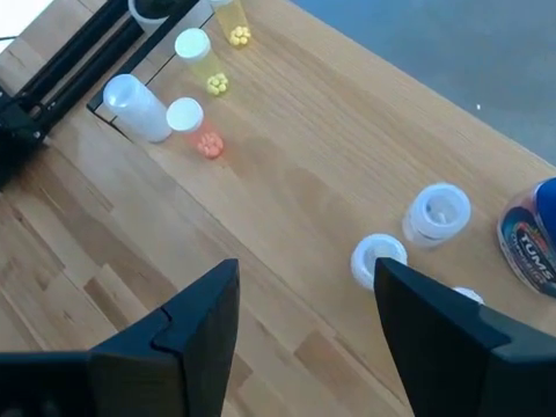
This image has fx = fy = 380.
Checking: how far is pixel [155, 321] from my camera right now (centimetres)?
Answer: About 6.8 centimetres.
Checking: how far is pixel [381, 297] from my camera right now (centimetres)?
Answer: About 10.0 centimetres.
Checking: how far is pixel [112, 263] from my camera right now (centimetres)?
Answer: About 48.3 centimetres.
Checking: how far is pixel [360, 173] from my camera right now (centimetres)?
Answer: About 29.8 centimetres.
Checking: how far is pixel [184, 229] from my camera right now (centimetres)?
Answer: About 47.7 centimetres.
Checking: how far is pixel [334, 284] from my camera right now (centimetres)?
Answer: About 28.1 centimetres.
